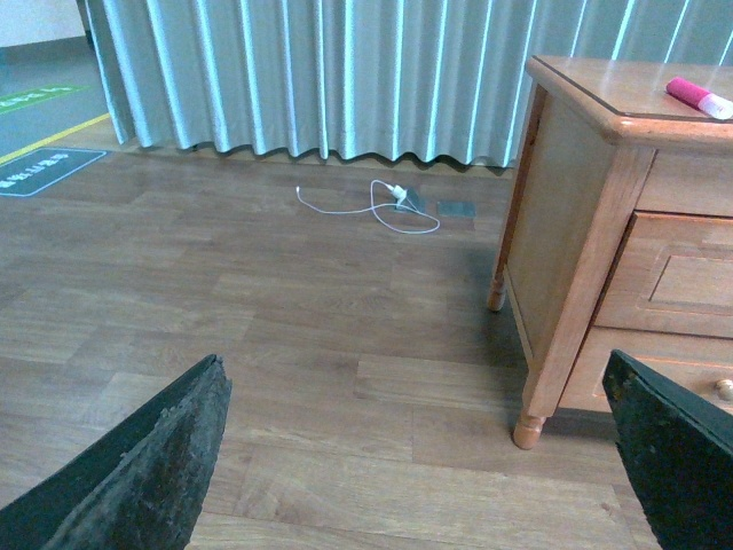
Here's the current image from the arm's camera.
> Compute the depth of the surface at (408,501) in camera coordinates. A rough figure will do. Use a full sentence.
The camera is separated from the surface at (408,501) by 0.65 m.
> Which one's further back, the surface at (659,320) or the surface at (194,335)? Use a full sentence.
Between the surface at (194,335) and the surface at (659,320), the one that lies farther from the camera is the surface at (194,335).
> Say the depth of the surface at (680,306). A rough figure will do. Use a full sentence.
The camera sees the surface at (680,306) at a depth of 0.53 m.
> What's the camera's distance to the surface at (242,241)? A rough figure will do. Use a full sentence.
The distance between the camera and the surface at (242,241) comes out to 1.29 m.
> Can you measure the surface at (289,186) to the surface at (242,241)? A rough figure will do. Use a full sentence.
distance from the surface at (289,186) to the surface at (242,241) is roughly 0.43 m
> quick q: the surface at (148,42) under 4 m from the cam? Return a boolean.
true
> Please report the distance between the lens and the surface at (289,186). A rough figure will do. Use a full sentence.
In camera coordinates, the surface at (289,186) has a depth of 1.64 m.
